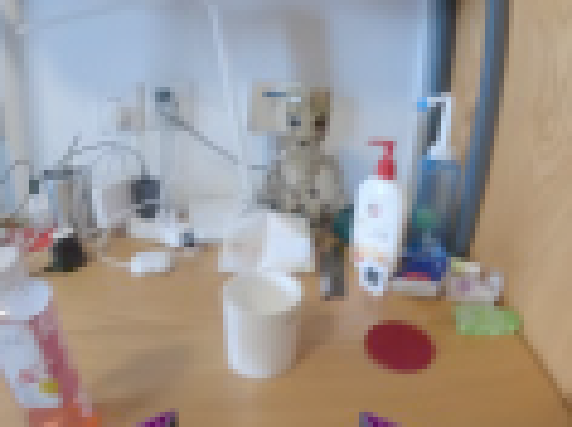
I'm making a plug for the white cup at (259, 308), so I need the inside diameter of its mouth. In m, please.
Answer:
0.070m
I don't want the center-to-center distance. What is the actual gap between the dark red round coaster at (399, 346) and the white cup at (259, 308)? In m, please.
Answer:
0.085m
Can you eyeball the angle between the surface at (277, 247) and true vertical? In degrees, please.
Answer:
21 degrees
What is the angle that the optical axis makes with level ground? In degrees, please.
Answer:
25 degrees
